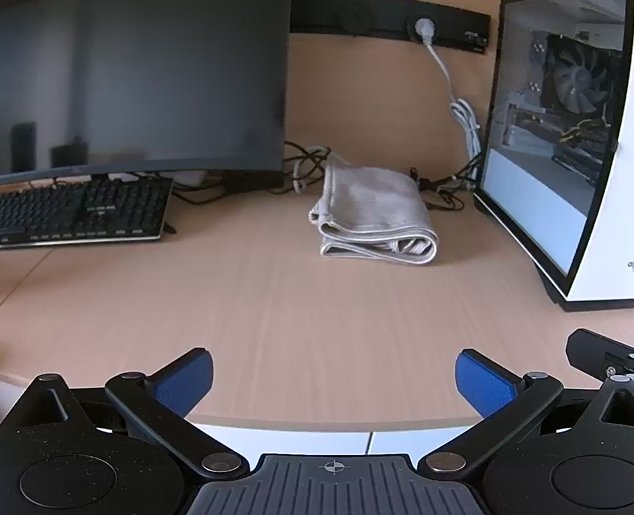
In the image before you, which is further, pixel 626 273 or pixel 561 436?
pixel 626 273

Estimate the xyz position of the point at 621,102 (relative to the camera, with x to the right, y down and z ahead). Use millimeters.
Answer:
(312, -164, 279)

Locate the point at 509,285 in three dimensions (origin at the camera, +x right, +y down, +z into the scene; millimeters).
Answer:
(255, 36, 464)

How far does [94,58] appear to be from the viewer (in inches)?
17.96

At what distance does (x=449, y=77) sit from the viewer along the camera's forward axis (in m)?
0.648

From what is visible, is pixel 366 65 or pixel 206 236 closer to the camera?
pixel 206 236

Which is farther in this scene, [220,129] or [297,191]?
[297,191]

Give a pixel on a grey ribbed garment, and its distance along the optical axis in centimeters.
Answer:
(375, 214), 51.5 centimeters

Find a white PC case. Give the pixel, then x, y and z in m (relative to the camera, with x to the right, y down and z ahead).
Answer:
[601,138], at (0.311, -0.134, 0.322)

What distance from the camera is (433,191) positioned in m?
0.731

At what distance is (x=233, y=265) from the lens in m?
0.484

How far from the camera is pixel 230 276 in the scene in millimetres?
461

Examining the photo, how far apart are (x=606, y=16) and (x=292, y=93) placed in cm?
54.6

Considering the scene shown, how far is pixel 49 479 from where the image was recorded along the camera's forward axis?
0.048 metres

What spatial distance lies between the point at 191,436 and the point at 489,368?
9.5cm

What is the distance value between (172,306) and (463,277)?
0.360m

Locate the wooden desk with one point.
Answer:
(281, 321)

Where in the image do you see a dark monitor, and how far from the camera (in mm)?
[118,77], 475 mm

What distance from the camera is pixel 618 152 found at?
0.985ft

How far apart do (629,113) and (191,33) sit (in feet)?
1.823

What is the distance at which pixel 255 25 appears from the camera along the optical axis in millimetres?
455
